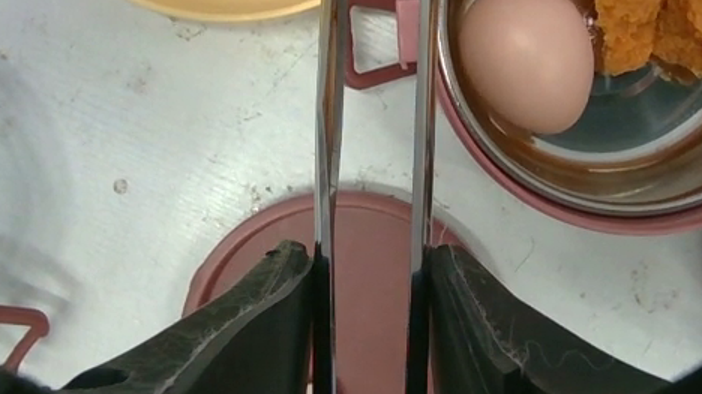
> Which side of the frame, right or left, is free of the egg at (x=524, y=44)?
left
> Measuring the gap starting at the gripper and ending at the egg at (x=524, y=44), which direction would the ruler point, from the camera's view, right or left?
right
